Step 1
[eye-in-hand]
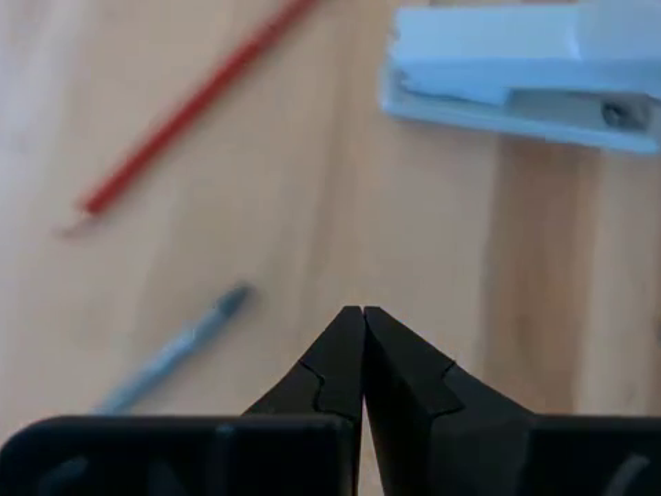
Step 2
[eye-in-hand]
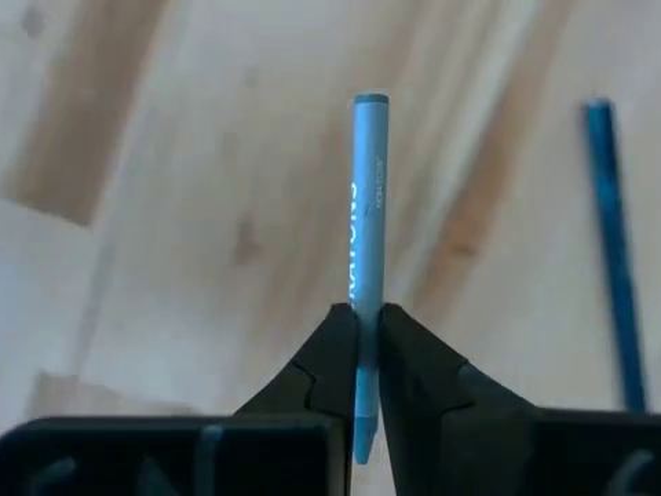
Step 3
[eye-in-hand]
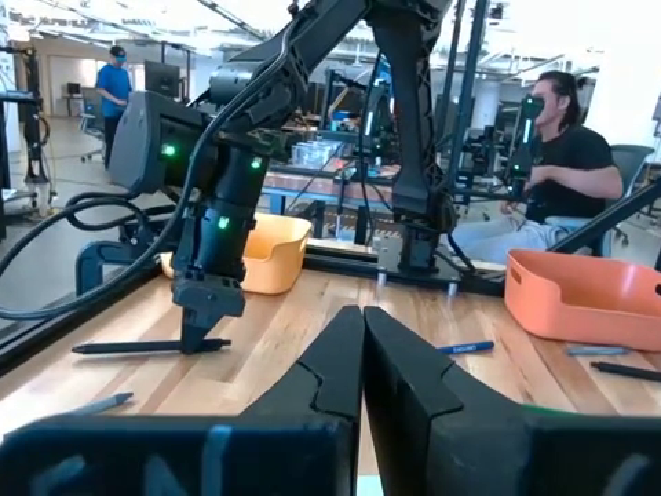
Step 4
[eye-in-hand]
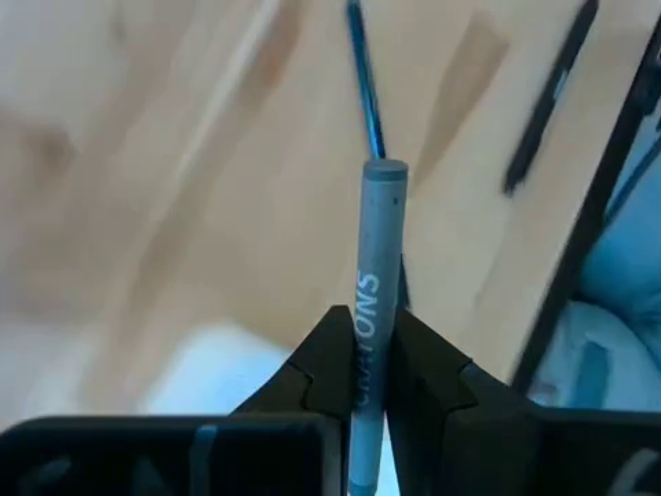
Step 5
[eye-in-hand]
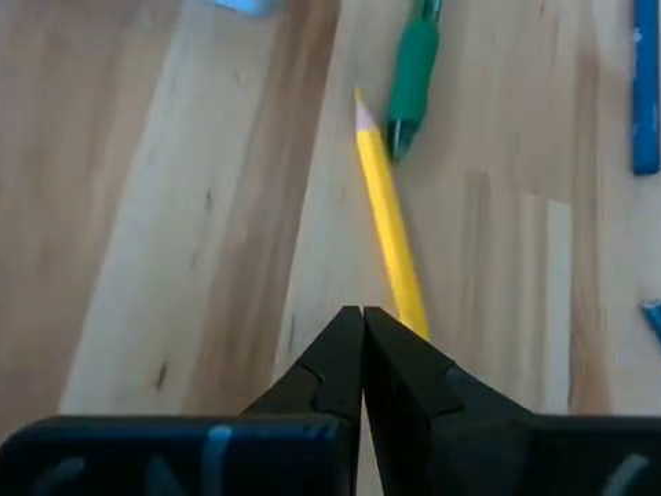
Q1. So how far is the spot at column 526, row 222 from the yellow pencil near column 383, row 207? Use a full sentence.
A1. Measured in 3D, the distance from the spot at column 526, row 222 to the yellow pencil near column 383, row 207 is 49 millimetres.

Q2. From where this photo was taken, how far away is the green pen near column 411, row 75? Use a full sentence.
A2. The camera is separated from the green pen near column 411, row 75 by 134 millimetres.

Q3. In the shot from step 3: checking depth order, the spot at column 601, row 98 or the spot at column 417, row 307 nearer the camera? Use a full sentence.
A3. Depth-wise, of the spot at column 601, row 98 and the spot at column 417, row 307, the nearer is the spot at column 417, row 307.

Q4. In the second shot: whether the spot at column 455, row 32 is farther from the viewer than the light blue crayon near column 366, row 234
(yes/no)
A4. Yes

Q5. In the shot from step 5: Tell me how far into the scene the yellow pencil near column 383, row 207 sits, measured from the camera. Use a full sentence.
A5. The z-distance from the camera to the yellow pencil near column 383, row 207 is 122 millimetres.

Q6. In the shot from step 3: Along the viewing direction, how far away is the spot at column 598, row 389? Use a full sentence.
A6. The camera is separated from the spot at column 598, row 389 by 449 millimetres.

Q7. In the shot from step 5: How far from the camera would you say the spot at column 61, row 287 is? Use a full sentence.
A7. The spot at column 61, row 287 lies at roughly 99 millimetres from the camera.

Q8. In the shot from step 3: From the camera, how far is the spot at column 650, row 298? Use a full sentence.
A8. Seen from the camera, the spot at column 650, row 298 lies at a depth of 598 millimetres.

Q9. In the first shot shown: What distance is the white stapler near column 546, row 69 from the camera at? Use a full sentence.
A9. The picture puts the white stapler near column 546, row 69 at a depth of 157 millimetres.

